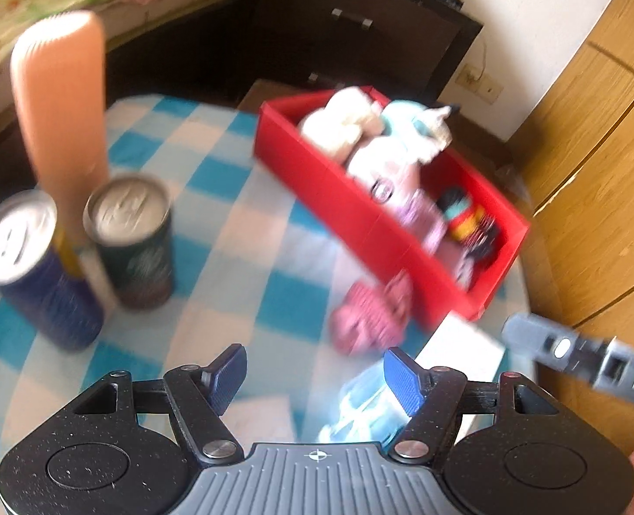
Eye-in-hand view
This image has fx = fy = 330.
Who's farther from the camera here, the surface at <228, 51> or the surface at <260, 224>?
The surface at <228, 51>.
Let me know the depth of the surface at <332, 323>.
10.0 inches.
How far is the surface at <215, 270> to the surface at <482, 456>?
9.6 inches.
